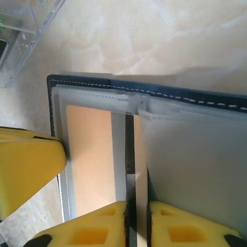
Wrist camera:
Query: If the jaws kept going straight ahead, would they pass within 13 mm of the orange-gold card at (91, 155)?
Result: no
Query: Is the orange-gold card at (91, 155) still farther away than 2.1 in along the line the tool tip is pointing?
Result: no
